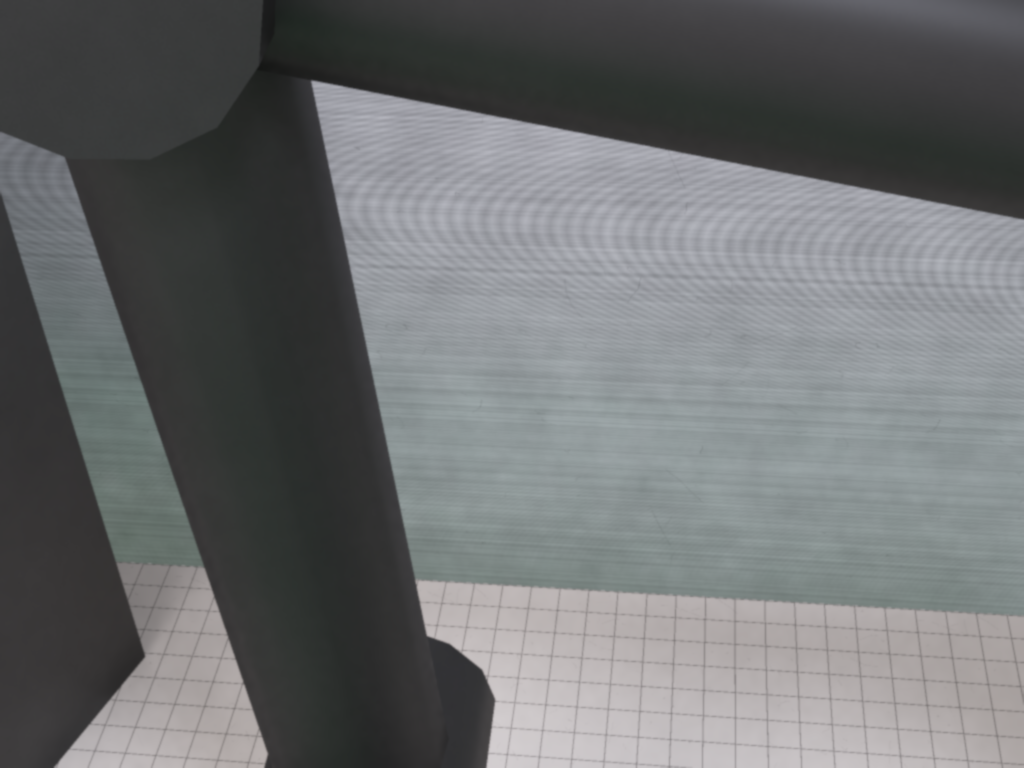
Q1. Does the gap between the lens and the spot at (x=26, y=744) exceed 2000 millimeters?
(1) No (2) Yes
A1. (1)

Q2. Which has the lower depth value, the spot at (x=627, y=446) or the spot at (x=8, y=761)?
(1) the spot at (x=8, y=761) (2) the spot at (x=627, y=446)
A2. (1)

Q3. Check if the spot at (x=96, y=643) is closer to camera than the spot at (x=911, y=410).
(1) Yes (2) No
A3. (1)

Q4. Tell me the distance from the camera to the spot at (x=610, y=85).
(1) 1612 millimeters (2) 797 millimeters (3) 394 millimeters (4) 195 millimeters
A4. (3)

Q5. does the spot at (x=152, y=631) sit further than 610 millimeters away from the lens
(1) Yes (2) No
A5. (1)

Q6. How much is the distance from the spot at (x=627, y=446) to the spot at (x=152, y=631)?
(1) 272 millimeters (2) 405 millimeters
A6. (2)

